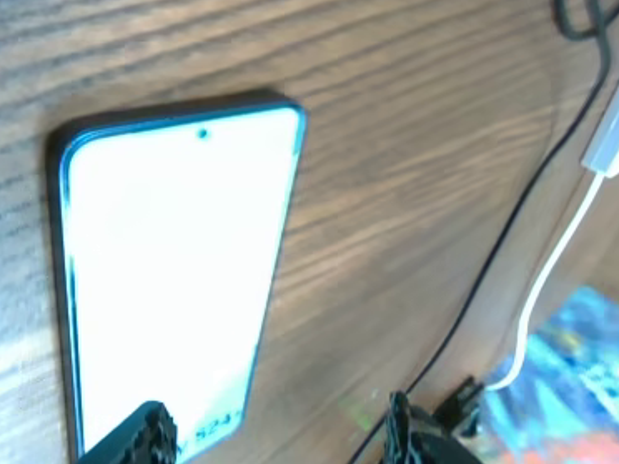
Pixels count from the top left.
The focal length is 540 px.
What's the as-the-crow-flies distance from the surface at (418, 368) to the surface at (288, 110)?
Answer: 13in
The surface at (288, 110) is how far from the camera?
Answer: 6in
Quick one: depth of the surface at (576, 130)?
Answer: 16in
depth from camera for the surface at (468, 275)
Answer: 16in
